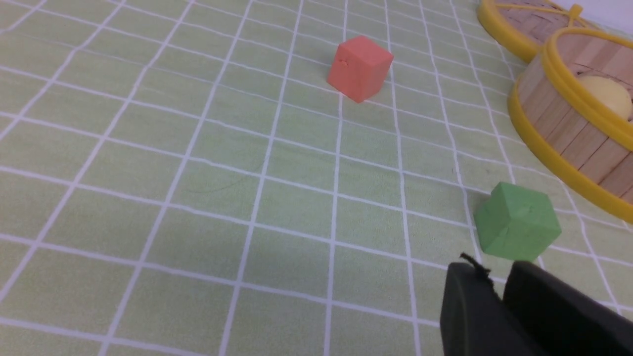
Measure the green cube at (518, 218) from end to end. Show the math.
Real size ≈ 4.8 cm
Edges: (508, 259), (526, 188)
Size in pixels = √((526 - 508)² + (259 - 188)²) = 73 px
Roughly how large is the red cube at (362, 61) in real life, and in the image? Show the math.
Real size ≈ 4.7 cm
Edges: (342, 92), (375, 43)
Size in pixels = √((375 - 342)² + (92 - 43)²) = 59 px
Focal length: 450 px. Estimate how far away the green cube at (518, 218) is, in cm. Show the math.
Distance = focal length × real size / size in pixels = 450 × 4.8 / 73 = 29.6 cm
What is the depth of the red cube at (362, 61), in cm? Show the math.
Distance = focal length × real size / size in pixels = 450 × 4.7 / 59 = 35.8 cm
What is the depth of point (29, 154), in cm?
24.6
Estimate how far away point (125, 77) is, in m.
0.312
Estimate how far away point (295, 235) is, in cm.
25.9
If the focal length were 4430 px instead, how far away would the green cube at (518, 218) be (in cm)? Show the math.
Distance = focal length × real size / size in pixels = 4430 × 4.8 / 73 = 291.3 cm
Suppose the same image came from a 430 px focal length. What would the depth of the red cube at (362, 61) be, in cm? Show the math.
Distance = focal length × real size / size in pixels = 430 × 4.7 / 59 = 34.3 cm
